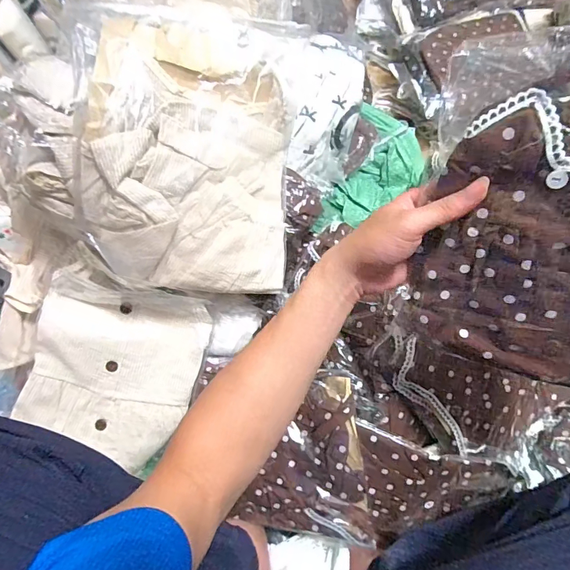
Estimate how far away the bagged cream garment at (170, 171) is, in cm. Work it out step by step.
Edges: (180, 22), (180, 289)
Physical size ≈ 31.6 cm
Size in pixels = 289 - 22 = 267 px
Focal length ≈ 400 px
Distance = focal length * physical size / size in pixels = 400 * 31.6 / 267 = 47.3 cm
